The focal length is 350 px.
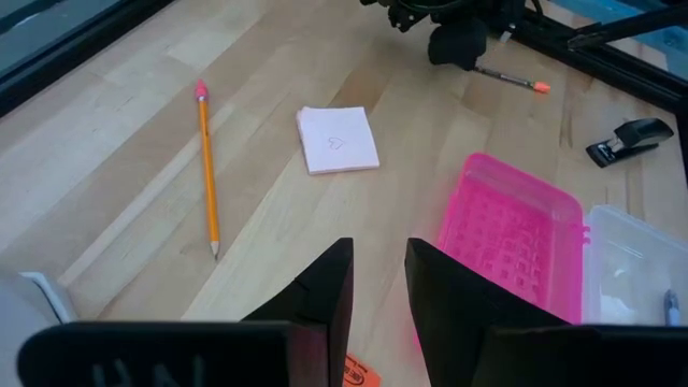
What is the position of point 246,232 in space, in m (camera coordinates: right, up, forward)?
(-0.088, -0.031, 0.307)

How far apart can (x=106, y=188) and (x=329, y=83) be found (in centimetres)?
26.0

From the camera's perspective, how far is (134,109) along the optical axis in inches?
13.59

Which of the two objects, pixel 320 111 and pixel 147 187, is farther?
pixel 320 111

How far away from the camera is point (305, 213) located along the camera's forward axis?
328 mm

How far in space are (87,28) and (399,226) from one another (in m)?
0.383

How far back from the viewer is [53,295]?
230 millimetres

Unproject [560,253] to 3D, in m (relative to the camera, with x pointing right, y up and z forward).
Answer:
(0.220, -0.058, 0.356)

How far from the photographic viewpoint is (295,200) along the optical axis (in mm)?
333

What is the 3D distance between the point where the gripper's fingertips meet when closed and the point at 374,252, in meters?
0.217

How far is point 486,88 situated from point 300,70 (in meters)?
0.260

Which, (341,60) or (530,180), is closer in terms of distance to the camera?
(530,180)

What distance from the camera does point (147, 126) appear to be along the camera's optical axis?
33.9 centimetres

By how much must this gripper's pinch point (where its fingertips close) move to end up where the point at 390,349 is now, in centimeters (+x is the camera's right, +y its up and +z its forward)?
(2.6, -10.6, 17.4)

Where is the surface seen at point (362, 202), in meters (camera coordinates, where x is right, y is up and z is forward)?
(0.016, -0.006, 0.348)

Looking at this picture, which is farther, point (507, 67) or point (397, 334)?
point (507, 67)

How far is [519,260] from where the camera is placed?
1.147 ft

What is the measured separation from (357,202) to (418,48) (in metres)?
0.282

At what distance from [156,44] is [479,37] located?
14.64 inches

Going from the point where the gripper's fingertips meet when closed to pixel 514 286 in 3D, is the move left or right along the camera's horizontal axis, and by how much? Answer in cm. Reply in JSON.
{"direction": "right", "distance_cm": 15.1}

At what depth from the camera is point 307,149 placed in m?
0.357

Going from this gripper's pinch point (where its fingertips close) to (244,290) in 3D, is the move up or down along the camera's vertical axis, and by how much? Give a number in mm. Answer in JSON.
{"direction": "down", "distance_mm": 57}

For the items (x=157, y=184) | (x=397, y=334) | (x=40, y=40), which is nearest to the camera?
(x=397, y=334)

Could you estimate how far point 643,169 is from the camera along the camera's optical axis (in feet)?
1.552

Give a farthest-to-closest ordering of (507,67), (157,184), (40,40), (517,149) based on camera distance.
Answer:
(507,67)
(517,149)
(40,40)
(157,184)

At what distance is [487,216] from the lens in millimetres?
369

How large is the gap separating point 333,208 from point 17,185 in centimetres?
26.5
